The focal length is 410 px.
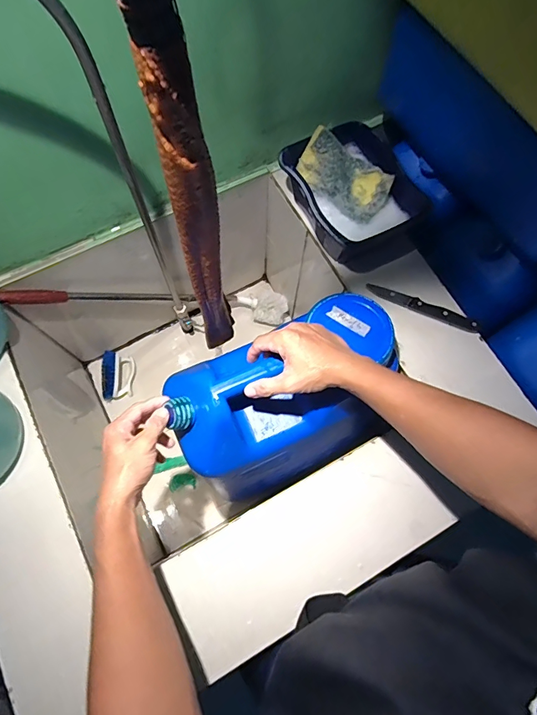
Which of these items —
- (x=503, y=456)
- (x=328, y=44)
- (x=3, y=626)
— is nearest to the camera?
(x=503, y=456)

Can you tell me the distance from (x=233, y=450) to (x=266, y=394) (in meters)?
0.095

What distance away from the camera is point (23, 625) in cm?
48.4

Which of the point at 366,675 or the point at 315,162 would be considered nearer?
the point at 366,675

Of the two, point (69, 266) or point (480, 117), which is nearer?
point (480, 117)

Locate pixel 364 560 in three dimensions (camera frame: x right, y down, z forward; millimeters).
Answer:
(121, 255, 518)

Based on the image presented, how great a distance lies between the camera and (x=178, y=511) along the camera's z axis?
0.870 metres

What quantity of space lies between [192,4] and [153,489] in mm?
814

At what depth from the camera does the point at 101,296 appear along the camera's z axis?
750mm

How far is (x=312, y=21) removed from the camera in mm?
551

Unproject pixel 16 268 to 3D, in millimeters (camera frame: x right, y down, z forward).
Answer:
(-390, -138, 638)

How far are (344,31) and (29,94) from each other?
42.4cm

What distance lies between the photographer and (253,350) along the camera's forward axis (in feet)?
1.723

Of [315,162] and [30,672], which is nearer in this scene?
[30,672]

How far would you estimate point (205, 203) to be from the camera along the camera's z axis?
345mm

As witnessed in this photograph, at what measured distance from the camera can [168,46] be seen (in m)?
0.226

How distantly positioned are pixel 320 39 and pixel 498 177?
1.030 ft

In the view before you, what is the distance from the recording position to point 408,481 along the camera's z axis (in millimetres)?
546

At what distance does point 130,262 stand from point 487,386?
0.645 meters

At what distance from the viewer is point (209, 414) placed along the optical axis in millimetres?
513

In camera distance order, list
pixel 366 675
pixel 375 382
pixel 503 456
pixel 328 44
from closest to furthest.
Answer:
pixel 366 675 < pixel 503 456 < pixel 375 382 < pixel 328 44

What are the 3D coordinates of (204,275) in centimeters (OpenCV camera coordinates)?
(-6.8, -8.8, 44.0)

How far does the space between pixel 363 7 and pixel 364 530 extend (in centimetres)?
68.5
